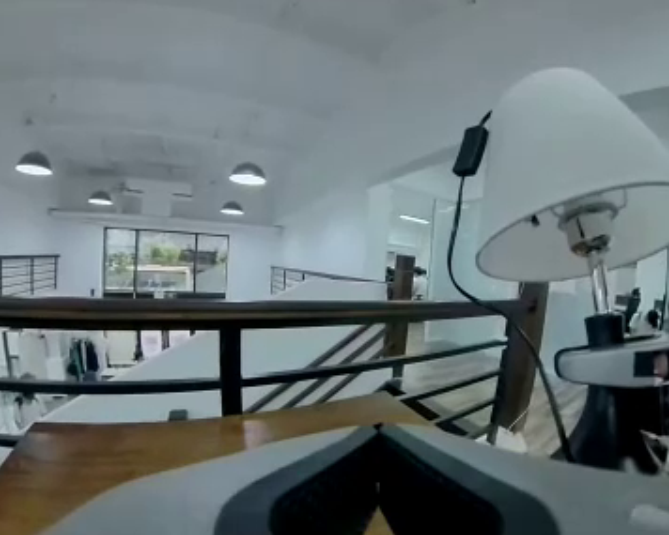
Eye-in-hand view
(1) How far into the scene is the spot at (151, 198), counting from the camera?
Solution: From the lens, the spot at (151, 198) is about 574.8 centimetres away.
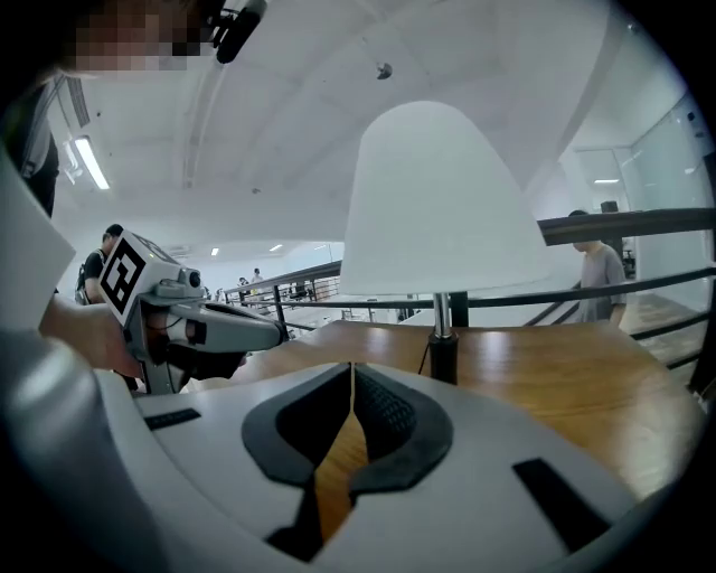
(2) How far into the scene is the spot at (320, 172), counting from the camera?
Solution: From the lens, the spot at (320, 172) is about 376.8 centimetres away.
